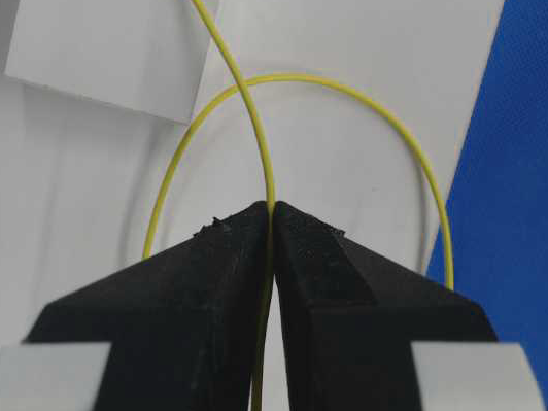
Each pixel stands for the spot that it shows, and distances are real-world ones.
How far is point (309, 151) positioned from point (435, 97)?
45mm

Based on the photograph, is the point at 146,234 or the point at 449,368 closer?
the point at 449,368

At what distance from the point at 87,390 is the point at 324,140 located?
157 mm

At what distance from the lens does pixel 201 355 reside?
69 mm

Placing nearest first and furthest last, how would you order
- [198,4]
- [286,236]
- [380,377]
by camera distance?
[380,377] → [286,236] → [198,4]

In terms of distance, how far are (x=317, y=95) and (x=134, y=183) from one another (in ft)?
0.214

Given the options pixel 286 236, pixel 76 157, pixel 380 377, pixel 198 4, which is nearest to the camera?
pixel 380 377

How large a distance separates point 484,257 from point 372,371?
17.4 centimetres

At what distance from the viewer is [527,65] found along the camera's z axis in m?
0.220

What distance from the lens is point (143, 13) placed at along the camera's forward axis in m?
0.183

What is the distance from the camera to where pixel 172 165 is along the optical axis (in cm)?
19.7

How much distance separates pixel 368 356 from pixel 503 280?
0.584 ft

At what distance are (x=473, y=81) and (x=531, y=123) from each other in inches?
1.04

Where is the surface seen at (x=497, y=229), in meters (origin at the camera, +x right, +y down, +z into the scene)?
(0.077, 0.008, 0.229)

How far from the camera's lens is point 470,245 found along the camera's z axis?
0.229 meters

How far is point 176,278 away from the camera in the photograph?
9.0 cm

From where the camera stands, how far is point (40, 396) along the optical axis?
6.4 cm

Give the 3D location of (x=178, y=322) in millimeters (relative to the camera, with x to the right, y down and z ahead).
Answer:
(-11, 13, 73)

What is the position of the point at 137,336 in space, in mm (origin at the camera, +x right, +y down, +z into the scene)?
(-15, 14, 71)

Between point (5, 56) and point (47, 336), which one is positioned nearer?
point (47, 336)

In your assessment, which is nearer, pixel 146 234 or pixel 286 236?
pixel 286 236

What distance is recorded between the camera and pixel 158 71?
186 mm

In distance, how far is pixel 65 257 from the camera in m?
0.210
